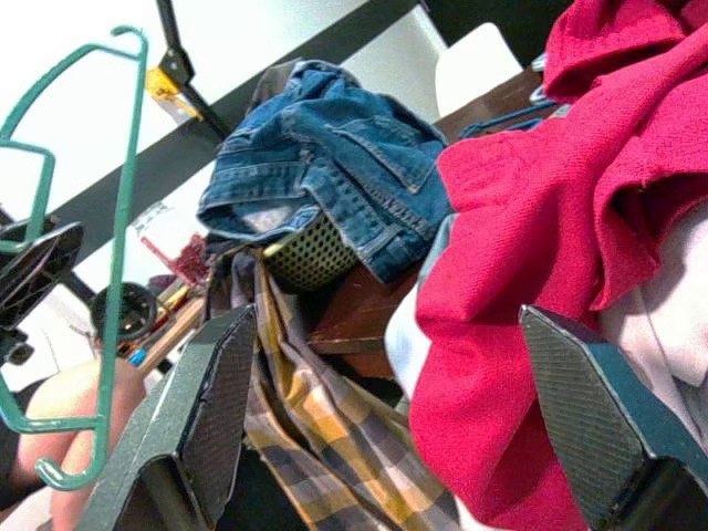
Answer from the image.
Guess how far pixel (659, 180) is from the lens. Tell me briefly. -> Close to 0.129m.
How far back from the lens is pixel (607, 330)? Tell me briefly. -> Maybe 0.143m.
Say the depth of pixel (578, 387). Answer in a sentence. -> Pixel (578, 387) sits about 0.085m away.
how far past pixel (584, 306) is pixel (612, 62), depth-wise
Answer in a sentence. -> It's 0.111m deeper.
